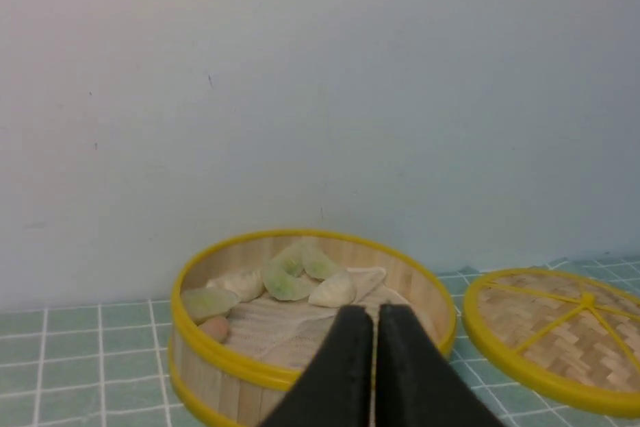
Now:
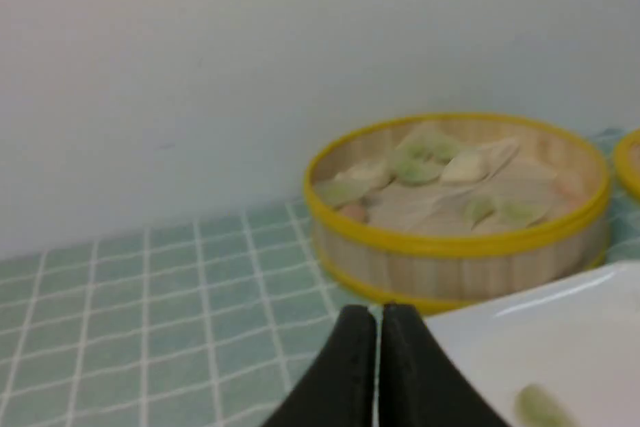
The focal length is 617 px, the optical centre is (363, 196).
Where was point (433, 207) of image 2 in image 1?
[294, 332]
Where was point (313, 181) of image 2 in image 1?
[183, 288]
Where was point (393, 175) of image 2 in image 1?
[264, 288]
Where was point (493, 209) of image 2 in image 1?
hidden
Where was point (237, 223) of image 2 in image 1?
[92, 318]
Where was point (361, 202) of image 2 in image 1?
[227, 315]
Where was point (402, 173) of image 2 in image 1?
[273, 288]
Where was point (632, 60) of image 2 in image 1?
[491, 211]
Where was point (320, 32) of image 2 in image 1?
[213, 143]
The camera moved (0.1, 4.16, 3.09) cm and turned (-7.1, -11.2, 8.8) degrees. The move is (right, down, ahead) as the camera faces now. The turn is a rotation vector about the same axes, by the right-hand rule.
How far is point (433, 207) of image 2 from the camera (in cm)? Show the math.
In image 1: (294, 332)
Lens distortion: small
Corrected for the turn = (294, 332) rotated by (7.1, 11.2, -8.8) degrees = (430, 253)
Disparity in y = 253 - 207 = 46 px
Pixels from centre = 253 - 196 = 57 px
Depth = (focal length * move down - pixels from centre * move ahead) / disparity = (617 * 4.16 - 57 * 3.09) / 46 = (2566.72 - 176.13) / 46 = 2390.59 / 46 = 52.0 cm
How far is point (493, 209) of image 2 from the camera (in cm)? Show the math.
In image 1: hidden, so can't triangulate
Estimated depth ≈ 51.3 cm
